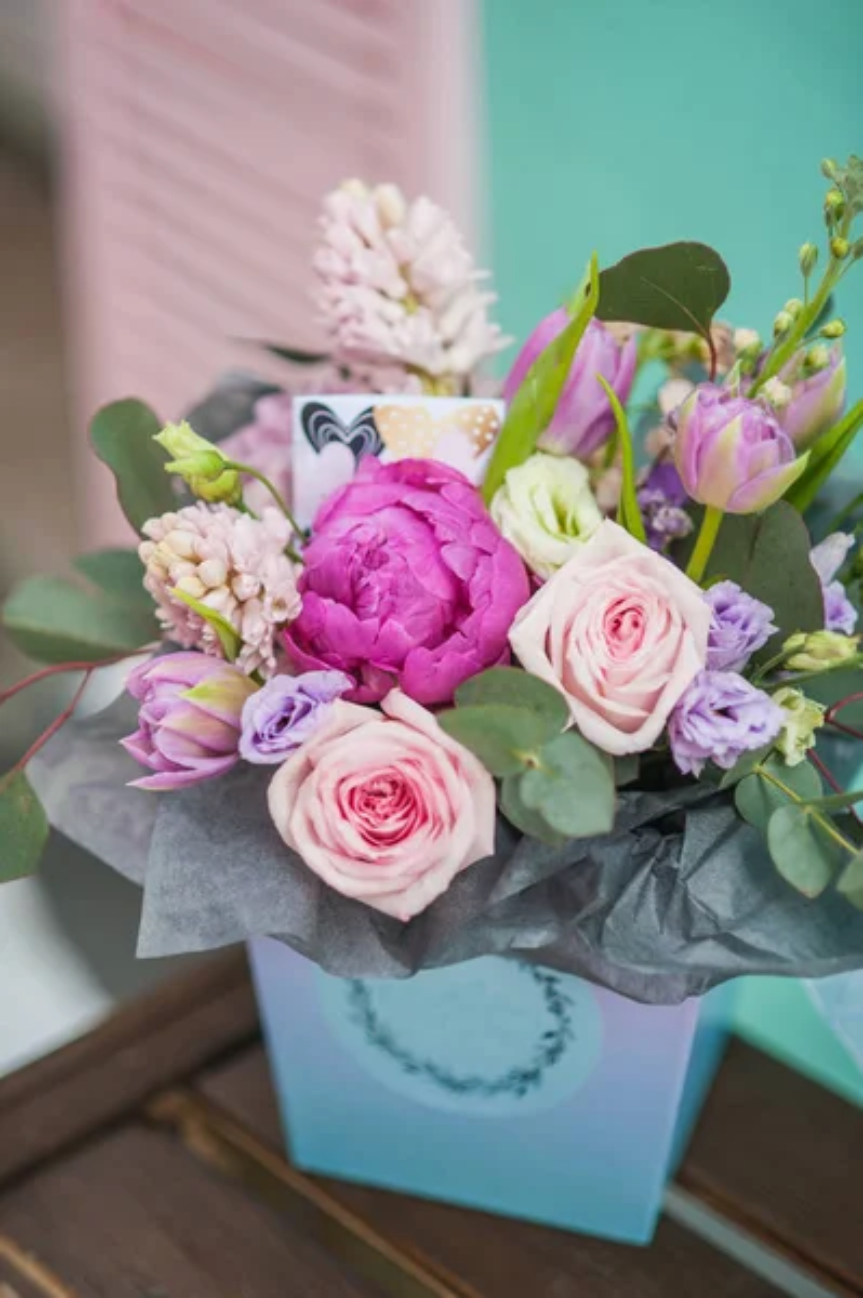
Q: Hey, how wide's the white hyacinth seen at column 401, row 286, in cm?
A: Around 6 cm.
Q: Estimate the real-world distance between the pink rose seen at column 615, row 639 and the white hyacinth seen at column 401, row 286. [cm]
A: Around 18 cm.
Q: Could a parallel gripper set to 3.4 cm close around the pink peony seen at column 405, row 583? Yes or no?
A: No.
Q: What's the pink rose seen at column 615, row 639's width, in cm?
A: Around 6 cm.
